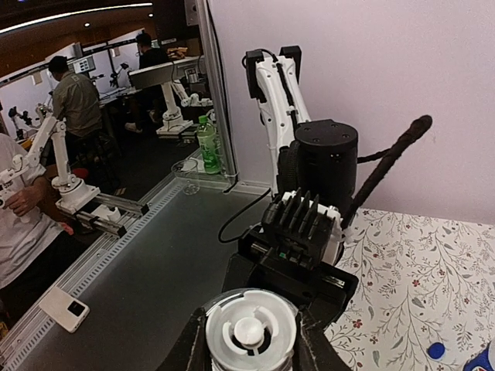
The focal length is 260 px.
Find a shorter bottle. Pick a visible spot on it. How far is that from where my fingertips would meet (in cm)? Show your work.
Where the fingertips would meet: at (252, 319), depth ≈ 9.3 cm
Shorter bottle: at (206, 131), depth ≈ 87.0 cm
Ahead = object depth - fingertip depth = 87.0 - 9.3 = 77.7 cm
Right of the fingertips ≈ -14.1 cm
Down from the fingertips ≈ -22.9 cm
Straight-line distance = sqrt(ahead^2 + right^2 + down^2) = sqrt(77.7^2 + (-14.1)^2 + (-22.9)^2) = 82.2 cm
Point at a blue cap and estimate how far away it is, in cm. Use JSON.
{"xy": [437, 349], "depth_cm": 31.7}
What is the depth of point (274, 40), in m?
0.59
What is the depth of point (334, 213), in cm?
13.7
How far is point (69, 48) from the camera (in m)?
2.36
